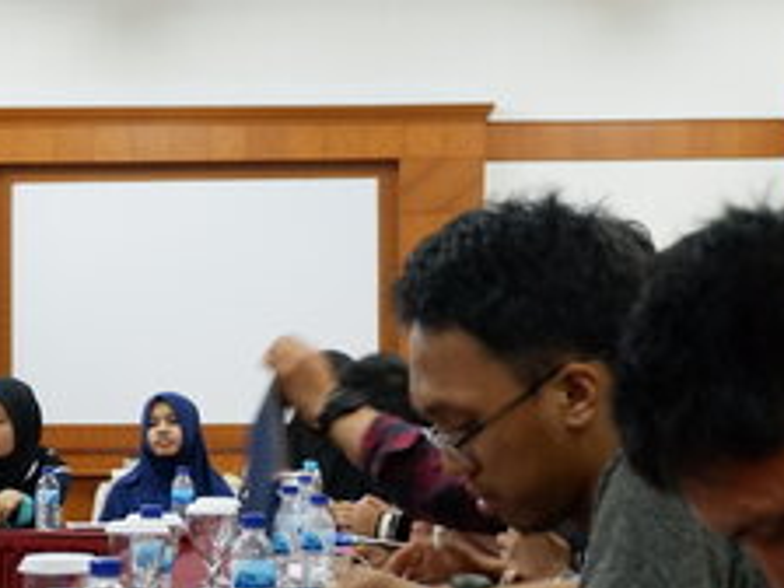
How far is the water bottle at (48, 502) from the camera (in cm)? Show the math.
Edges: (48, 467), (48, 530)
True size ≈ 17.0 cm
Apparent size = 530 - 467 = 63 px
Focal length ≈ 2610 px
Depth = focal length * true size / apparent size = 2610 * 17.0 / 63 = 704.3 cm
